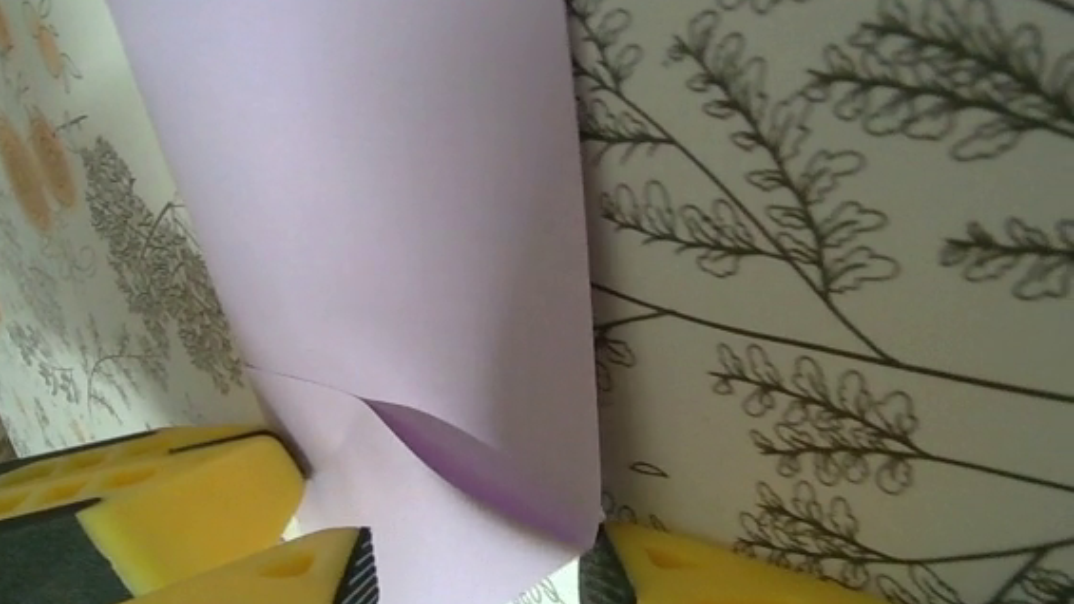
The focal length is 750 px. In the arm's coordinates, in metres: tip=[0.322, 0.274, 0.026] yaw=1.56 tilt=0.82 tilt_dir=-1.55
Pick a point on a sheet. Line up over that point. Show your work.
Sheet: pixel (352, 143)
Going straight down, the gripper lands at: (533, 517)
Error right in the picture ≈ -0.035 m
Error up in the picture ≈ 0.045 m
Picture right, in the arm's axes = (cos(yaw), sin(yaw)) = (cos(1.56), sin(1.56)) = (0.011, 1.000)
Picture up, in the arm's axes = (-sin(yaw), cos(yaw)) = (-1.000, 0.011)
Move = error right × picture right + error up × picture up = -0.035 × (0.011, 1.000) + 0.045 × (-1.000, 0.011) = (-0.045, -0.035) m
Goal = tip + move = (0.322, 0.274) + (-0.045, -0.035) = (0.277, 0.239) m
Length of the move = √((-0.045)² + (-0.035)²) = 0.057 m
Lined up to begin with (within 0.02 m)? 0.057 ≥ 0.02, so no
